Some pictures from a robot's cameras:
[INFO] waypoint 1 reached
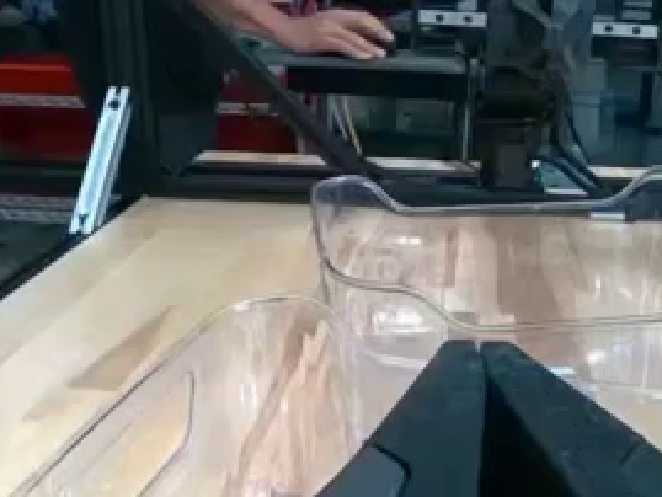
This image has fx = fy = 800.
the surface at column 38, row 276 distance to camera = 62.4 centimeters
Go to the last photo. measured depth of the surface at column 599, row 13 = 56.4 centimeters
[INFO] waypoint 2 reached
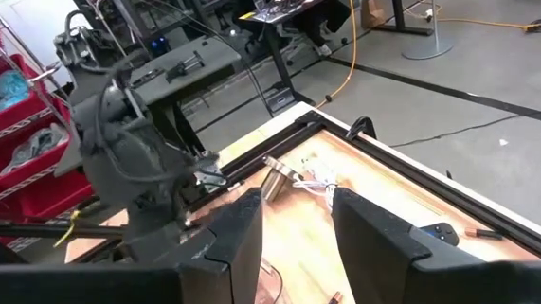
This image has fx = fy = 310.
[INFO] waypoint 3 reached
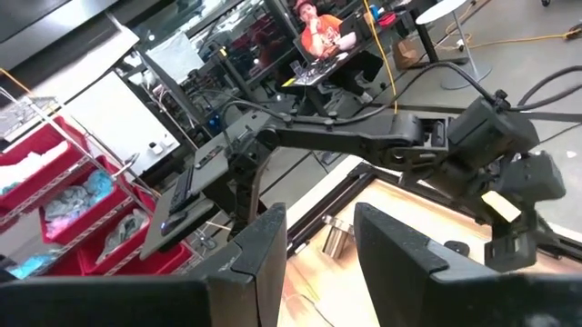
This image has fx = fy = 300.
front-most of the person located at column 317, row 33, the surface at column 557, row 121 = The surface at column 557, row 121
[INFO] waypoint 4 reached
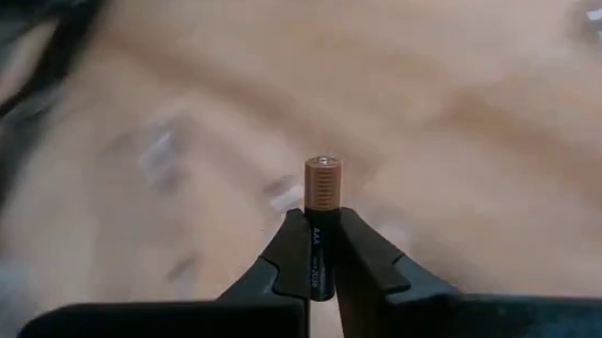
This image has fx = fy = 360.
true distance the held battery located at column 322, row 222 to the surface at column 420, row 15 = 25.7 centimeters
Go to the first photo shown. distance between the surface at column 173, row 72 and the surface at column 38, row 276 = 29.3 centimeters
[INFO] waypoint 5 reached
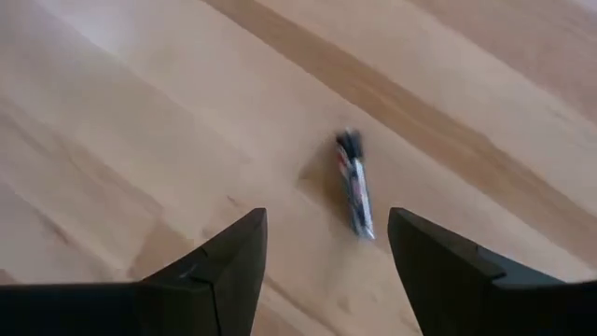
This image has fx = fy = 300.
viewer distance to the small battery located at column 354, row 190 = 13.3 centimeters
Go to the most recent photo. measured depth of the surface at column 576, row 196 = 12.3 centimeters
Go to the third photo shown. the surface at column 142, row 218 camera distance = 216.7 centimeters
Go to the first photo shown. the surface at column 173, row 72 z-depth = 82.9 centimeters
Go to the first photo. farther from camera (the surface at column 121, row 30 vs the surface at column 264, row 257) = The surface at column 121, row 30
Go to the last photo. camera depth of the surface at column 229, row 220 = 14.7 centimeters
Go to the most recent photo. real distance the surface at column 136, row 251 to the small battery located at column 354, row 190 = 11.7 centimeters
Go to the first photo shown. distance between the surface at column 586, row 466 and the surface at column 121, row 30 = 75.4 centimeters
